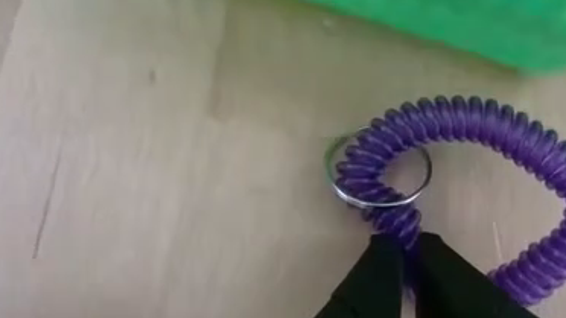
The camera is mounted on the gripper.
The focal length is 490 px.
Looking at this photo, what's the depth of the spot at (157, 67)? 12.1 cm
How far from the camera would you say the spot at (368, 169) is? 10.6 cm
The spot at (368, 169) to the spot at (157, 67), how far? 5.5 cm
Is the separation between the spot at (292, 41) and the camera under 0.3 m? yep
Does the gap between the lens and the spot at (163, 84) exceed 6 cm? yep
